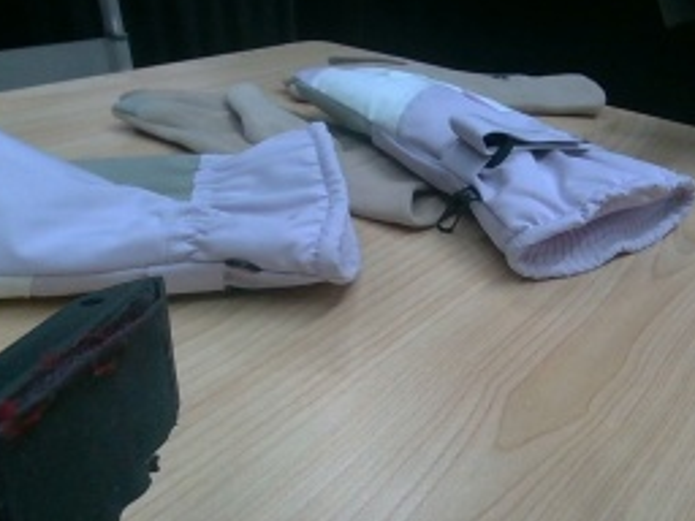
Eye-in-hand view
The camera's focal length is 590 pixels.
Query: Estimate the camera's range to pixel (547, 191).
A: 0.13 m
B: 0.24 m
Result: B
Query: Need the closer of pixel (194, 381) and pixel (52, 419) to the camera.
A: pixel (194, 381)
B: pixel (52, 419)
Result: B
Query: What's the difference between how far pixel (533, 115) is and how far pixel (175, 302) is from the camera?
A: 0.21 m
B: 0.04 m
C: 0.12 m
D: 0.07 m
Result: A
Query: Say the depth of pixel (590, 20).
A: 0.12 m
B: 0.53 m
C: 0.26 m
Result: B
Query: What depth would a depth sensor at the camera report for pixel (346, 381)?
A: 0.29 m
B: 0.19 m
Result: B
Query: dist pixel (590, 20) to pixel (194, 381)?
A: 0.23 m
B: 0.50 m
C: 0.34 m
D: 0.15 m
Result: B
